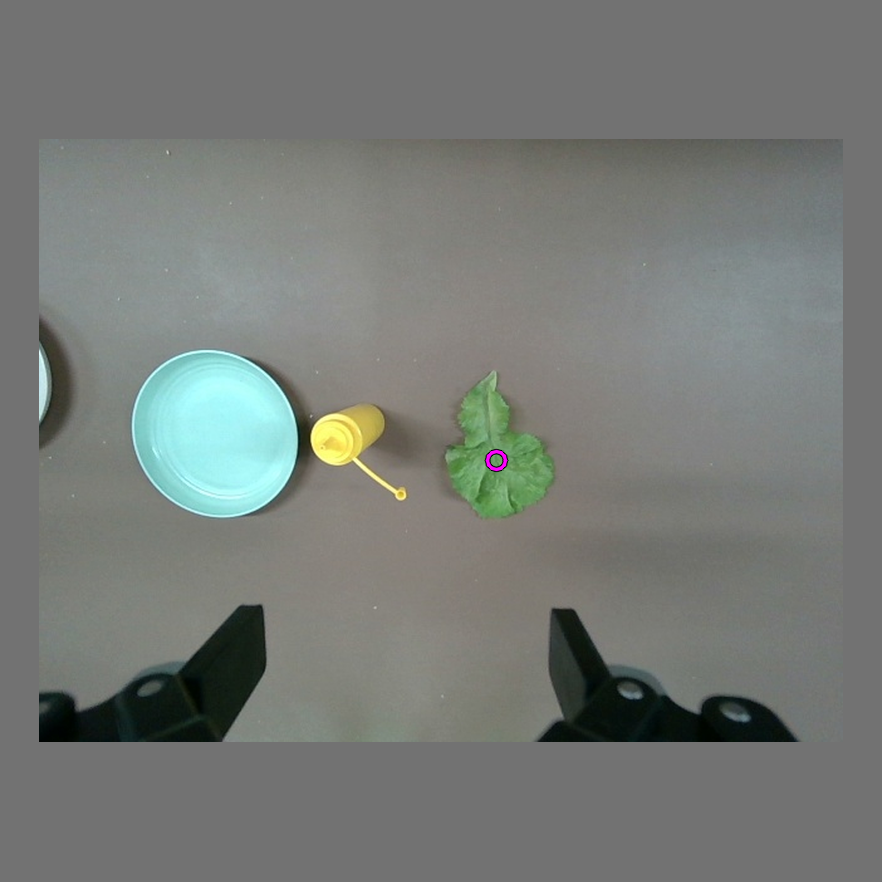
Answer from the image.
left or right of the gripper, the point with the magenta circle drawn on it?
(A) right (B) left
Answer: A
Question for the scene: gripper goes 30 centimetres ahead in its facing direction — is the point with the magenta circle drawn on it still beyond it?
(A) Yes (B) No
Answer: A
